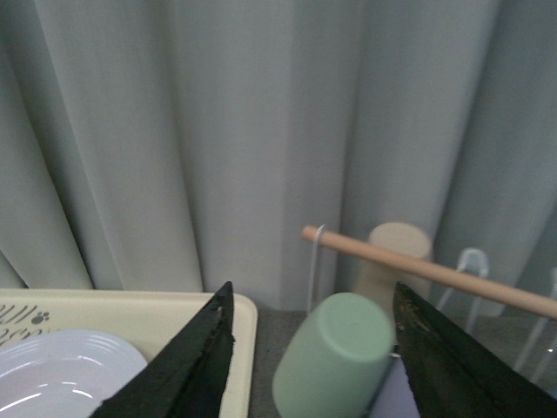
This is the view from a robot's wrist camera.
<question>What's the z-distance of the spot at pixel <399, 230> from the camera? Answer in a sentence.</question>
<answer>Along the camera's viewing axis, the spot at pixel <399, 230> is 32.1 centimetres out.</answer>
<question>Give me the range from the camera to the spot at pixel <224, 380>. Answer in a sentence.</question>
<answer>The z-distance from the camera to the spot at pixel <224, 380> is 9.1 centimetres.</answer>
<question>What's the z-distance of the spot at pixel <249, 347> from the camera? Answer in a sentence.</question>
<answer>Looking through the camera, the spot at pixel <249, 347> is about 38.7 centimetres away.</answer>
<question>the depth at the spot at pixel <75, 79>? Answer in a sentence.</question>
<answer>The distance from the camera to the spot at pixel <75, 79> is 28.2 centimetres.</answer>
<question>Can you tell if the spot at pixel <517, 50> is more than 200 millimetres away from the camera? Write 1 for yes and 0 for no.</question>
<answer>1</answer>
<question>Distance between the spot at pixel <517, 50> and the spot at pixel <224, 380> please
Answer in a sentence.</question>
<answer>The actual distance between the spot at pixel <517, 50> and the spot at pixel <224, 380> is close to 36.7 centimetres.</answer>
